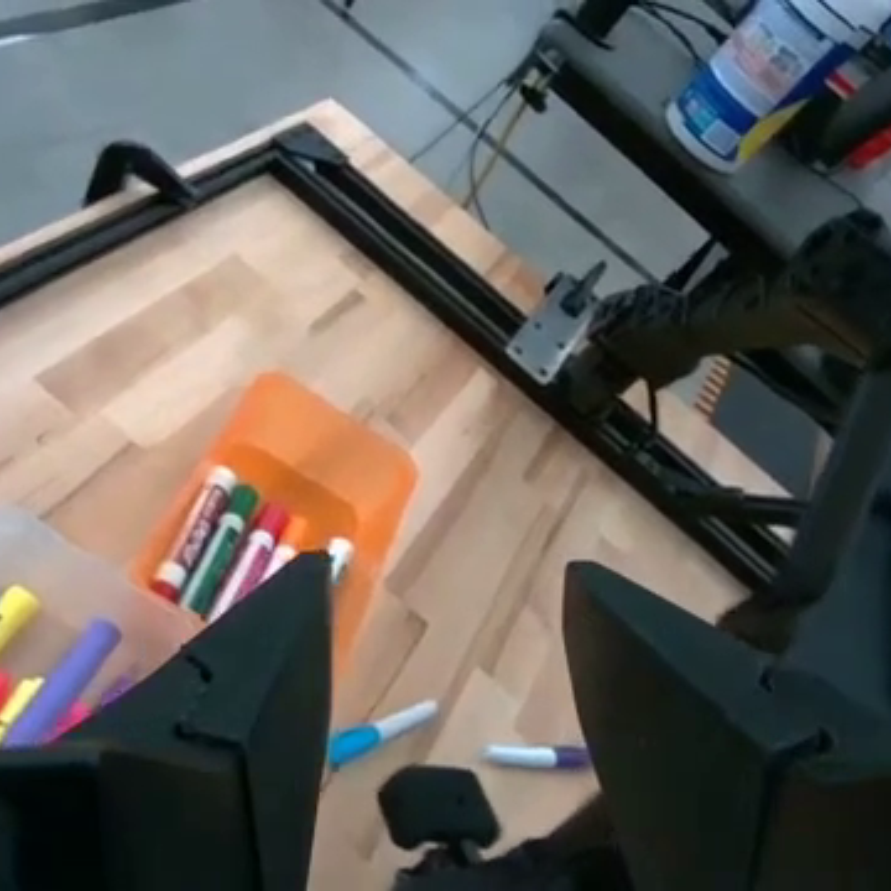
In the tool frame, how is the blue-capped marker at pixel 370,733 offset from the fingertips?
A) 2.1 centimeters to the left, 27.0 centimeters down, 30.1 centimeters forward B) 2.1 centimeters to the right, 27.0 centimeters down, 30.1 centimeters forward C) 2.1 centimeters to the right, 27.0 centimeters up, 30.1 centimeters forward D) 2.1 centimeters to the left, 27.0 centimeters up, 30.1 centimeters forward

A

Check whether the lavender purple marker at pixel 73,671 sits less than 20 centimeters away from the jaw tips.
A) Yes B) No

B

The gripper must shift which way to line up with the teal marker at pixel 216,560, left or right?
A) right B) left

B

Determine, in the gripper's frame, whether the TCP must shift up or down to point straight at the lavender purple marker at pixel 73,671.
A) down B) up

A

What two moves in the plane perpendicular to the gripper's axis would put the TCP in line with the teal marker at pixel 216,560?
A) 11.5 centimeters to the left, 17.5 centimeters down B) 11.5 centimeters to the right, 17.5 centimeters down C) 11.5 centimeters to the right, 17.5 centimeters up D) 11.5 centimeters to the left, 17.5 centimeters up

A

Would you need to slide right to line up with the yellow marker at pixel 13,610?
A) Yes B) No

B

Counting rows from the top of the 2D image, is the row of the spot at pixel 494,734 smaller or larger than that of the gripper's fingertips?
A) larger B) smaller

A

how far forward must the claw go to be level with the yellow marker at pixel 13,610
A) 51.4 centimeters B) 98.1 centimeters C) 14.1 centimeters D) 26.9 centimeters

D

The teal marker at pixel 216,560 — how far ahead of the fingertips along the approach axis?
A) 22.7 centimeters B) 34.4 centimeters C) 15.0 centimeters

B

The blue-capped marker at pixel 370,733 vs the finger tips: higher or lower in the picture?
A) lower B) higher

A

